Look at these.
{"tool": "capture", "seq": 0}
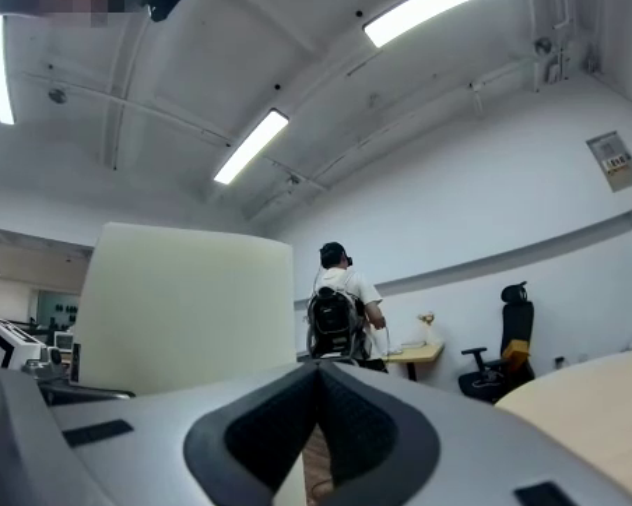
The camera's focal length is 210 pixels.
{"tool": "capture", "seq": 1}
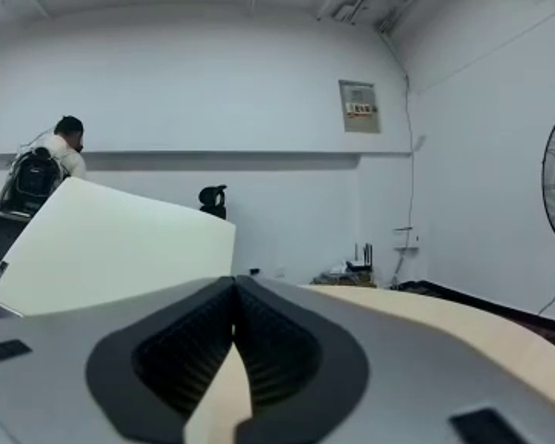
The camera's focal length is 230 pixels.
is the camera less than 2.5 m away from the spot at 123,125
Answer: yep
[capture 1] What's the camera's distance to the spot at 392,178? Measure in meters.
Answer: 2.30 m
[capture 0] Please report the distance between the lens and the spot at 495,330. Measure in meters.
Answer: 1.51 m
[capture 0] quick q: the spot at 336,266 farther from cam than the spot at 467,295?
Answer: nope
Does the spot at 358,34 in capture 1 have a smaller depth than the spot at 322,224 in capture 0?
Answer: yep
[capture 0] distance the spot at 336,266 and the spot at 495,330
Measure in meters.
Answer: 1.63 m
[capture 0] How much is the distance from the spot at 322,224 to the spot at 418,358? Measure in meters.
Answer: 2.20 m
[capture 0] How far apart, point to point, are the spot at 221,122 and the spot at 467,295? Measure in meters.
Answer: 3.33 m
